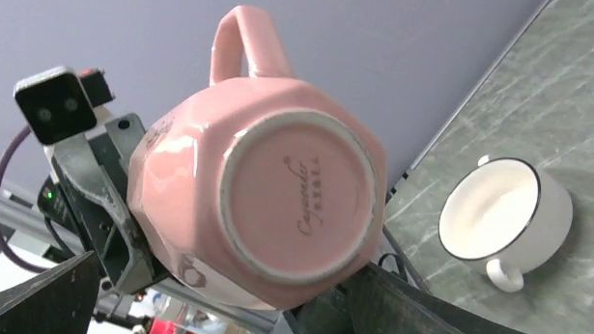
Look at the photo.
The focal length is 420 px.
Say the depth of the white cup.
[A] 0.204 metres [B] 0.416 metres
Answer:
[B] 0.416 metres
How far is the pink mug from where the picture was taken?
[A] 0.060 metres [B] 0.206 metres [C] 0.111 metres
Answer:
[C] 0.111 metres
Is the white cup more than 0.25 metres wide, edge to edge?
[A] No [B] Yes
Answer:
[A] No
